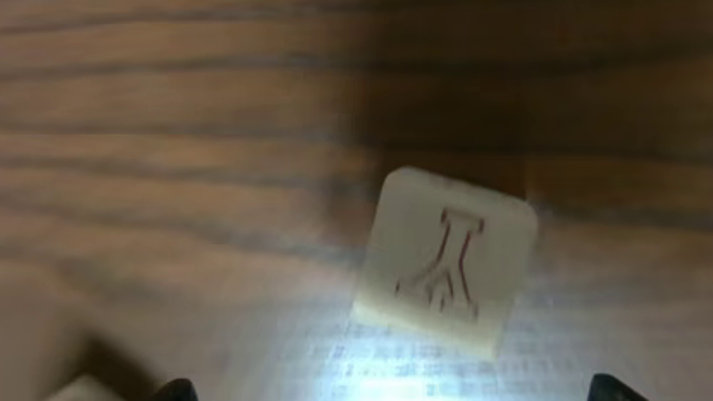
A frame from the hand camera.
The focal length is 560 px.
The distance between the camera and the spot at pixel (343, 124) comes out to 13.7 cm.
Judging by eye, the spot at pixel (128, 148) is 15.1 cm from the camera.
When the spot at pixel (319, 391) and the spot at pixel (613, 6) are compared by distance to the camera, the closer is the spot at pixel (613, 6).
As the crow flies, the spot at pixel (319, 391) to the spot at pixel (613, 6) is 11.8 cm.
